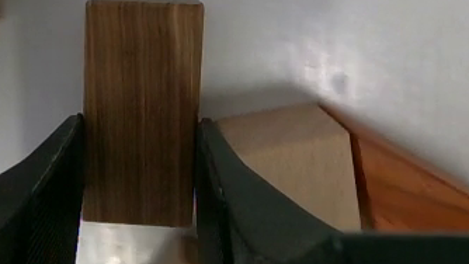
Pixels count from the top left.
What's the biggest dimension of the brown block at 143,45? 0.057 metres
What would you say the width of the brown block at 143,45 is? 0.028 metres
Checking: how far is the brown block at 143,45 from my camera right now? 0.135 metres
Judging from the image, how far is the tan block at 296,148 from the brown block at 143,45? 0.044 metres
